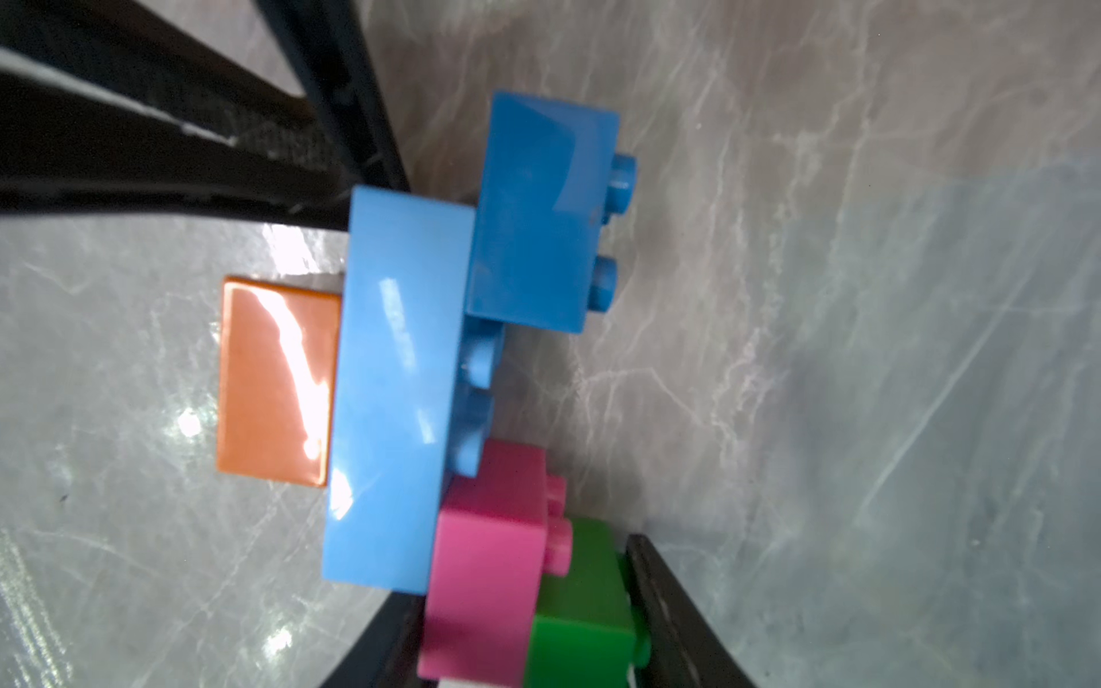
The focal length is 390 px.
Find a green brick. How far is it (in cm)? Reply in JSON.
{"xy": [582, 629], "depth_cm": 7.0}
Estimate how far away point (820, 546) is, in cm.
10.1
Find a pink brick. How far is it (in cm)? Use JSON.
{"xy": [495, 550], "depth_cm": 6.8}
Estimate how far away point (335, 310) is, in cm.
6.3
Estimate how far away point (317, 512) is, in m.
0.103
